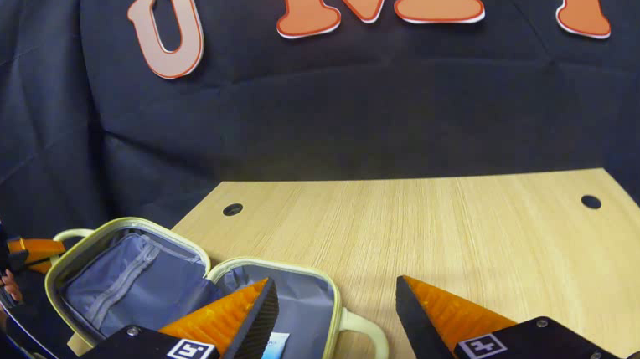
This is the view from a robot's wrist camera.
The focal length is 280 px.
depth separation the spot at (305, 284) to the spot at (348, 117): 19 centimeters
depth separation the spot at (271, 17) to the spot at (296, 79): 8 centimeters
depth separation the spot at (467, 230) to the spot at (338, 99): 7 centimeters
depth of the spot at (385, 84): 46 centimeters
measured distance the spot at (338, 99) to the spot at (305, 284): 37 centimeters
